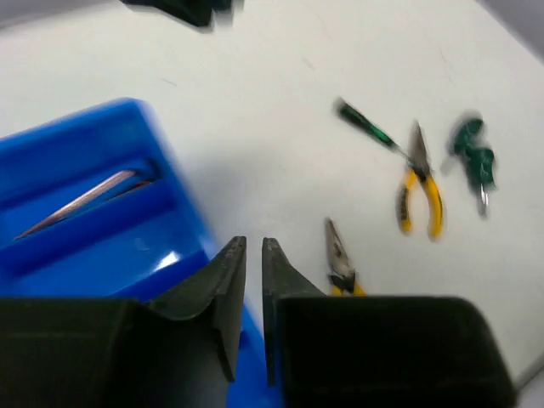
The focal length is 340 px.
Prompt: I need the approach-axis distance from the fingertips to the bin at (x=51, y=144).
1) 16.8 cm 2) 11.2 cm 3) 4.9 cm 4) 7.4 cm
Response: 1) 16.8 cm

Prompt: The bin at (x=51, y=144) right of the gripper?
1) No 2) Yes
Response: 1) No

